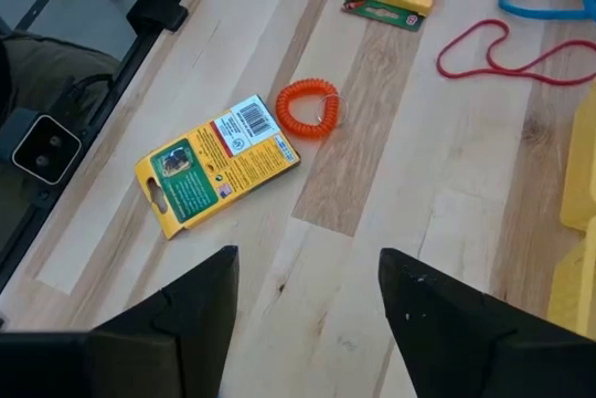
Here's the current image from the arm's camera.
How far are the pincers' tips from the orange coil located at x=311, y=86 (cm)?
roughly 21.1 cm
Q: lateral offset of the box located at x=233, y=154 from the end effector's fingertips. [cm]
4.3 cm to the left
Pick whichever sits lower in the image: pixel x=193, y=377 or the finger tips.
pixel x=193, y=377
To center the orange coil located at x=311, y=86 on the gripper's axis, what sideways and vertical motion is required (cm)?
1.7 cm to the right, 3.9 cm up
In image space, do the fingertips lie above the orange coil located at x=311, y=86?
no
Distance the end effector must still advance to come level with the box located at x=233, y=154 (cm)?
roughly 16.8 cm
